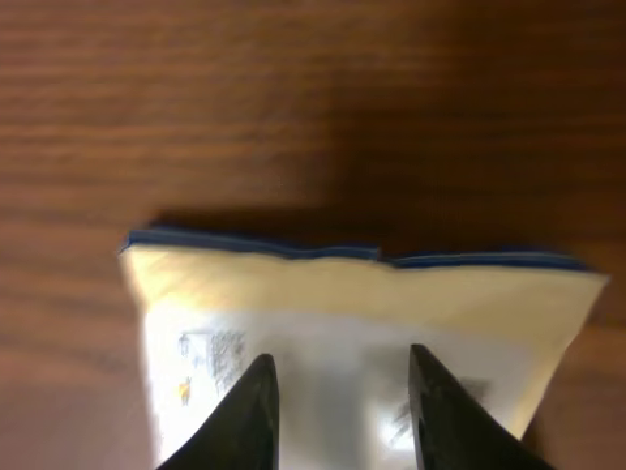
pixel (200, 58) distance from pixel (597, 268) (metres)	0.15
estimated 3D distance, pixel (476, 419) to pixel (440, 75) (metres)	0.11
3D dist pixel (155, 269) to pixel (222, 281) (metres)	0.02
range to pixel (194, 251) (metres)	0.14
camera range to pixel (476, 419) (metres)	0.06
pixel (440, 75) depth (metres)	0.14
